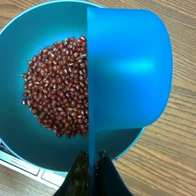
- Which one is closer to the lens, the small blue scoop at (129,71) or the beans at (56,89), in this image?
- The small blue scoop.
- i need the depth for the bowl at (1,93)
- 18.8cm.
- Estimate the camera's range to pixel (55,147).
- 20.5cm.
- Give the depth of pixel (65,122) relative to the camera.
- 21.8cm.
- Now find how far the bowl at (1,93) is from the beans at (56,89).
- 5.8cm.
